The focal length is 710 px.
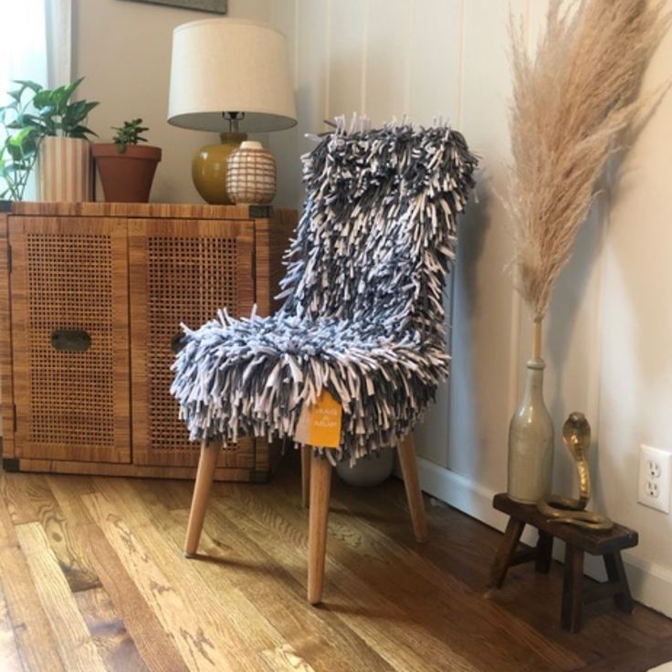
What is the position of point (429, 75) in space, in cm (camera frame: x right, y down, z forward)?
(22, -60, 163)

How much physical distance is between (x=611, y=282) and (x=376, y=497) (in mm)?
766

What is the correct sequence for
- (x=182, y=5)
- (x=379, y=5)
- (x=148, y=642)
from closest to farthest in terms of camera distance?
(x=148, y=642) < (x=379, y=5) < (x=182, y=5)

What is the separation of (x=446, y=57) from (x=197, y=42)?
2.12ft

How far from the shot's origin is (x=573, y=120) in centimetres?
112

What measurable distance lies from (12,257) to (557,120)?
133 centimetres

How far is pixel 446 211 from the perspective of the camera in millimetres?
1357

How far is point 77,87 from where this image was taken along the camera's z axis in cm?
197

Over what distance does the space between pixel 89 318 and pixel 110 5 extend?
1.00m

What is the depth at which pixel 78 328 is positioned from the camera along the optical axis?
1.78 m

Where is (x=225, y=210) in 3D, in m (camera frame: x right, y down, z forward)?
(-0.26, -0.30, 1.69)

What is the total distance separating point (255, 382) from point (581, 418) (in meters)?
0.55

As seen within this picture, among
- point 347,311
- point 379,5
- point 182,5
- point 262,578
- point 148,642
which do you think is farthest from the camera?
point 182,5

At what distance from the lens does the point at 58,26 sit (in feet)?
6.63

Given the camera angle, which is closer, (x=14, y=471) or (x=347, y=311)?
(x=347, y=311)

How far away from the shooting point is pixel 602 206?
1.23m

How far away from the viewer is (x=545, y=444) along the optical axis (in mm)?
1223

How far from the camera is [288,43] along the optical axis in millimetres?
2182

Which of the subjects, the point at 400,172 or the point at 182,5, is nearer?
the point at 400,172

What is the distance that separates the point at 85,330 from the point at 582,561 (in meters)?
1.27

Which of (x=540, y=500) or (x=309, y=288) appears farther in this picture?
(x=309, y=288)

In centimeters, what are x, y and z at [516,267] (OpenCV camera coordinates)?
(32, -12, 124)

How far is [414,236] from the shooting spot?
54.1 inches
